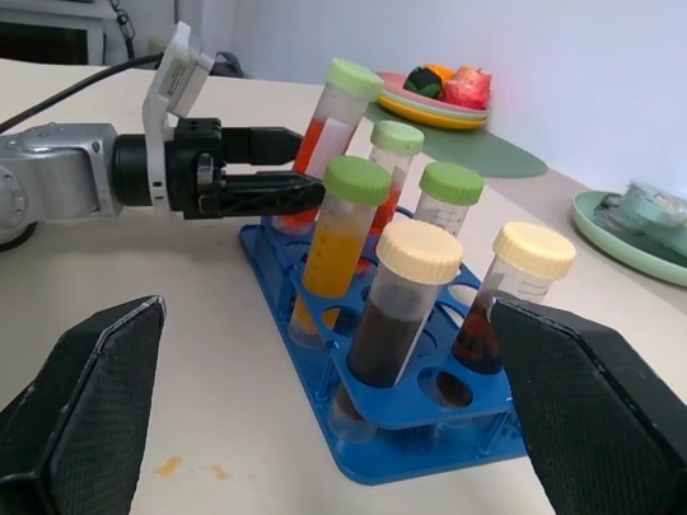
Question: How far is the cream cap at [414, 249] from me, looking through this camera?
1. 0.11 m
2. 0.20 m
Answer: 2.

Question: From this photo, how wide is the cream cap at [414, 249]?
1. 0.03 m
2. 0.15 m
3. 0.07 m
4. 0.33 m
Answer: 1.

